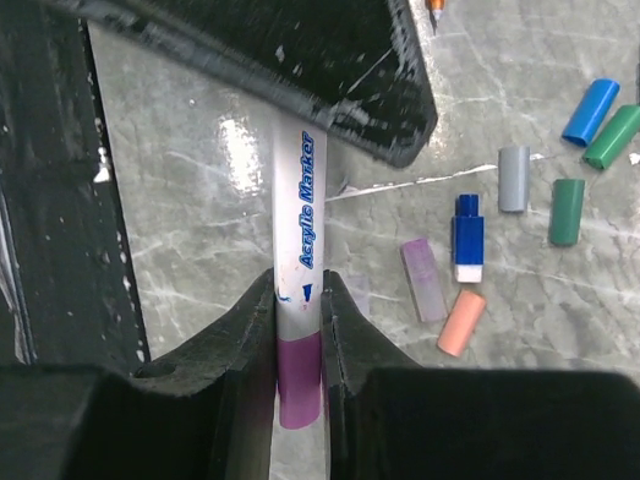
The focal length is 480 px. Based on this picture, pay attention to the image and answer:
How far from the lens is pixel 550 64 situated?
227mm

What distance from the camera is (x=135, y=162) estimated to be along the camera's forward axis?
24.8cm

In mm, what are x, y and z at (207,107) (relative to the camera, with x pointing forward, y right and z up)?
(243, -58, 68)

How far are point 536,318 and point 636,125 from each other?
0.328ft

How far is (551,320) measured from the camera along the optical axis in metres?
0.23

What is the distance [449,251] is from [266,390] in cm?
15.6

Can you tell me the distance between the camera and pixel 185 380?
7.0 centimetres

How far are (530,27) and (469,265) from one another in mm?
118

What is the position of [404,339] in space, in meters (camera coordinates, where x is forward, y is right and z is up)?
(0.241, 0.042, -0.049)

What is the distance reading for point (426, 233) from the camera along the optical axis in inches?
9.34

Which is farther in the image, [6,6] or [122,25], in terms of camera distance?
[6,6]

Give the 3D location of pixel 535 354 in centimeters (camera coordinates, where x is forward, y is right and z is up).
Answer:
(23.6, 10.5, -5.6)

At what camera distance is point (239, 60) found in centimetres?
7.9

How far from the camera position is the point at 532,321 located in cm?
23.5

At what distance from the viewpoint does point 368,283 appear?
24.1 cm

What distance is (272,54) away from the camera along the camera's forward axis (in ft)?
0.26

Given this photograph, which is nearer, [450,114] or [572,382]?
[572,382]

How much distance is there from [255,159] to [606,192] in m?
0.17

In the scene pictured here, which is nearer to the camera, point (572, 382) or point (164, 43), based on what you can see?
point (572, 382)

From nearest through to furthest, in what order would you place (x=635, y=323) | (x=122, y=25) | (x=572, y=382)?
(x=572, y=382)
(x=122, y=25)
(x=635, y=323)

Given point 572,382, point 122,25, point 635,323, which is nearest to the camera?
point 572,382

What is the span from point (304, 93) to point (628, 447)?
0.222 feet

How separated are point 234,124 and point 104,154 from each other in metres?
0.07
